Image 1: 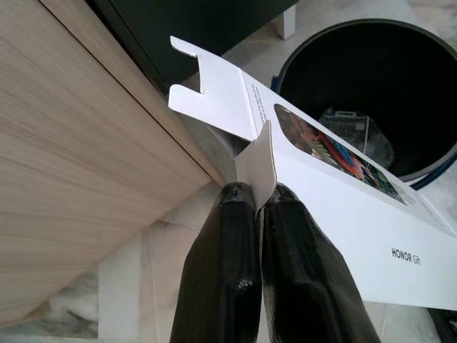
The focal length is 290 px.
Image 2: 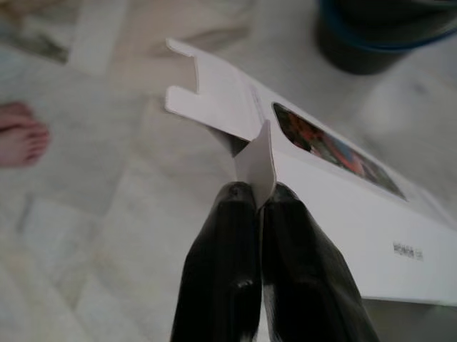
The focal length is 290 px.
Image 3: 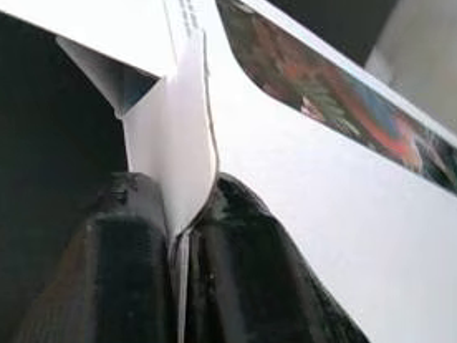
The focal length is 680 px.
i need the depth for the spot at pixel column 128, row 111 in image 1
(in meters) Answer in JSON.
{"answer_m": 0.329}
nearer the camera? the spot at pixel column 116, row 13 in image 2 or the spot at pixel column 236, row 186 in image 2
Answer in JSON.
{"answer": "spot at pixel column 236, row 186 in image 2"}
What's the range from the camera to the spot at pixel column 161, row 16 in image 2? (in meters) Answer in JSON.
{"answer_m": 0.824}
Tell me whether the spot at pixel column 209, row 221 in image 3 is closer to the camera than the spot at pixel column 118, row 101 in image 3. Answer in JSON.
{"answer": true}
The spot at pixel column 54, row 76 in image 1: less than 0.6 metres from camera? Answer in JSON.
{"answer": true}
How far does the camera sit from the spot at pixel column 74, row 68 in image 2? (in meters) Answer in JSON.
{"answer_m": 0.833}
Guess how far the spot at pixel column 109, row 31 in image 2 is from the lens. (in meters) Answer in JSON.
{"answer_m": 0.836}
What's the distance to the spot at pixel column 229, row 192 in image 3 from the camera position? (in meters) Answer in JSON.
{"answer_m": 0.083}
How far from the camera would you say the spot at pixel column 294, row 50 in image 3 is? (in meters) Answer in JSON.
{"answer_m": 0.163}
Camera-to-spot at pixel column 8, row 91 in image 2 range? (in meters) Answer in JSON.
{"answer_m": 0.842}
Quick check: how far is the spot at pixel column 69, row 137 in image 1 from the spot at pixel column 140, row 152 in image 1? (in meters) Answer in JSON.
{"answer_m": 0.105}
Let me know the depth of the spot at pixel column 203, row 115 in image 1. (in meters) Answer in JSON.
{"answer_m": 0.104}
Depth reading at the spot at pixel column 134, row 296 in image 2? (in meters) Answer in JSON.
{"answer_m": 0.648}
